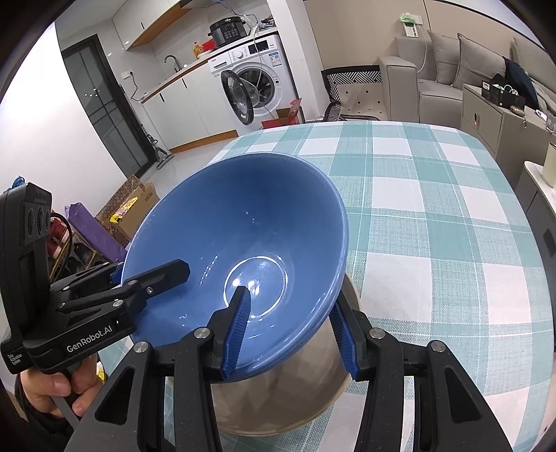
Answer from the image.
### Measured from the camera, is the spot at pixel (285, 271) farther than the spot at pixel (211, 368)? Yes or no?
yes

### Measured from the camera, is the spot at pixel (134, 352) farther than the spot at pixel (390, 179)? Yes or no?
no

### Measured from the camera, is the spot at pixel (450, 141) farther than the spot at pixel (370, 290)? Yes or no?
yes

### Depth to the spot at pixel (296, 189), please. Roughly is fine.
158 millimeters

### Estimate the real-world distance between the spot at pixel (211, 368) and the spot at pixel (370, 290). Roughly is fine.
179 millimeters

